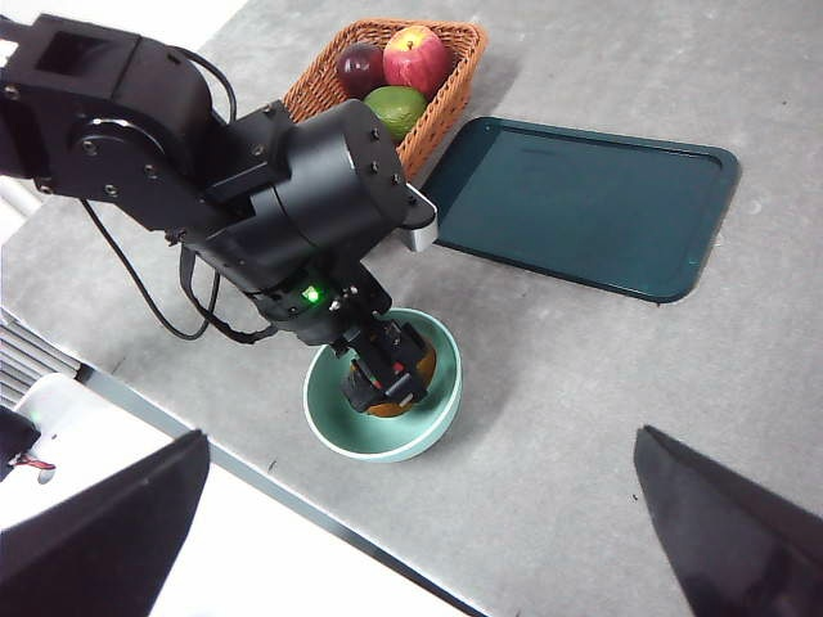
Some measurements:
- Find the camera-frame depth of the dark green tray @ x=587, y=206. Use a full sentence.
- From the lens, the dark green tray @ x=587, y=206 is about 51.3 cm away.
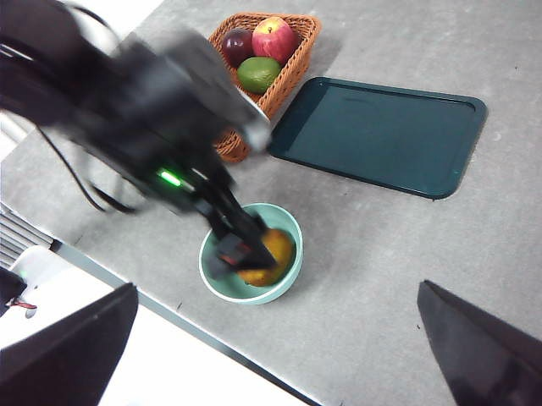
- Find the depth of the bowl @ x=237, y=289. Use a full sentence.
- From the lens, the bowl @ x=237, y=289 is about 42.9 cm away.
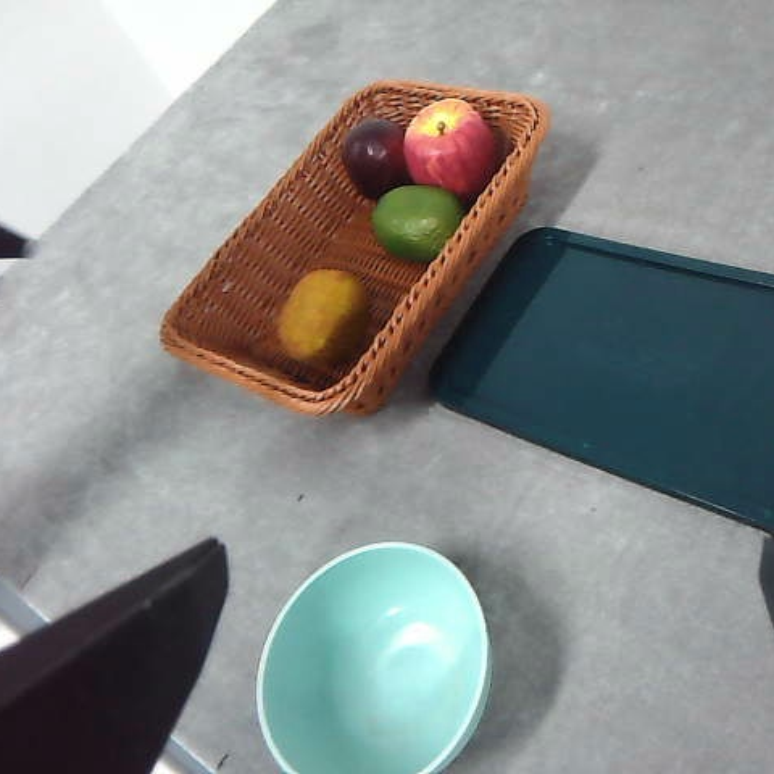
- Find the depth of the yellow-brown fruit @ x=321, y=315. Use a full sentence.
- From the lens, the yellow-brown fruit @ x=321, y=315 is about 49.8 cm away.
